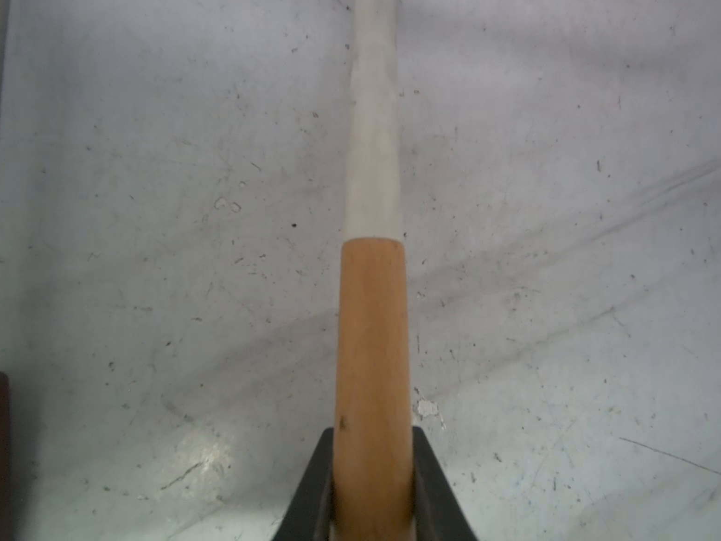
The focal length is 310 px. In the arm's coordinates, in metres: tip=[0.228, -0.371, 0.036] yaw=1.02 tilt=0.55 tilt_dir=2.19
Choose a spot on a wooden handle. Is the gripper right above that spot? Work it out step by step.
Wooden handle: pixel (372, 418)
Going straight down, the gripper lands at: (362, 440)
Error right in the picture ≈ -0.002 m
Error up in the picture ≈ 0.014 m
Picture right, in the arm's axes = (cos(yaw), sin(yaw)) = (cos(1.02), sin(1.02)) = (0.523, 0.852)
Picture up, in the arm's axes = (-sin(yaw), cos(yaw)) = (-0.852, 0.523)
Move = error right × picture right + error up × picture up = -0.002 × (0.523, 0.852) + 0.014 × (-0.852, 0.523) = (-0.013, 0.006) m
Goal = tip + move = (0.228, -0.371) + (-0.013, 0.006) = (0.215, -0.365) m
Length of the move = √((-0.013)² + 0.006²) = 0.014 m
Lined up (within 0.02 m)? 0.014 < 0.02, so yes
